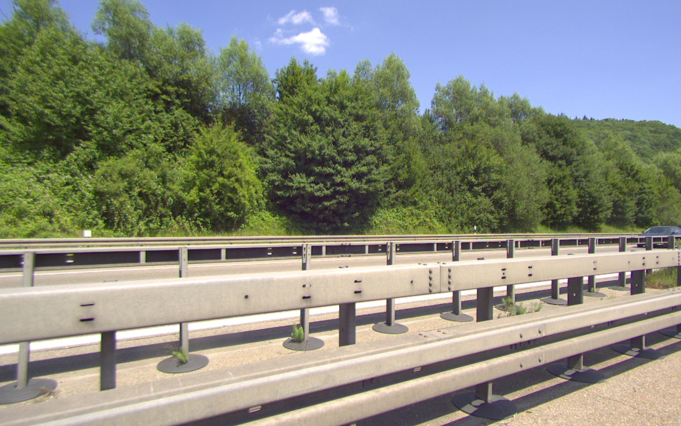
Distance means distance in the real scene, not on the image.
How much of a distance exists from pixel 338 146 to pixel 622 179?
46.7 metres

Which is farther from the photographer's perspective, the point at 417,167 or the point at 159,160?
the point at 417,167

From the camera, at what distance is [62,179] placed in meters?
20.6

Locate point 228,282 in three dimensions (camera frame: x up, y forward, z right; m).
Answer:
(-1.57, 8.97, -2.64)

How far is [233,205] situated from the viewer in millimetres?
23771

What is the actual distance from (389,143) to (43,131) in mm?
21855

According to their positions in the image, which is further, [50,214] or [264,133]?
[264,133]

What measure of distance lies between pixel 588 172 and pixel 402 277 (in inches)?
1995

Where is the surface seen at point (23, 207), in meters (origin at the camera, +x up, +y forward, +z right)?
(0.26, 18.23, -15.26)

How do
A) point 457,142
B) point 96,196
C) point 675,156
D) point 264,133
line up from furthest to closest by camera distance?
point 675,156 → point 457,142 → point 264,133 → point 96,196

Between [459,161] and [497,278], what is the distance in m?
35.6

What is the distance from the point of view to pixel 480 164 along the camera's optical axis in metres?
34.9

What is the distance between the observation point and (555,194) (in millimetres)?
41156

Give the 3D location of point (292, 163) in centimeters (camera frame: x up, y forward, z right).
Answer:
(317, 2533, -321)

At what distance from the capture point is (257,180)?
2678 centimetres

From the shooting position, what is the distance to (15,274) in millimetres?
3147

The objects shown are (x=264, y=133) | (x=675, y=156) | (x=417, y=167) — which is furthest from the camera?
(x=675, y=156)

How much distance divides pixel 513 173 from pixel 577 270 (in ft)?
113

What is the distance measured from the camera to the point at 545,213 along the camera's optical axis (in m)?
41.1

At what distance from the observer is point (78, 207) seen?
2030cm

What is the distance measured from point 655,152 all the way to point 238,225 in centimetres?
7549

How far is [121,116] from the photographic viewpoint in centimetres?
2134
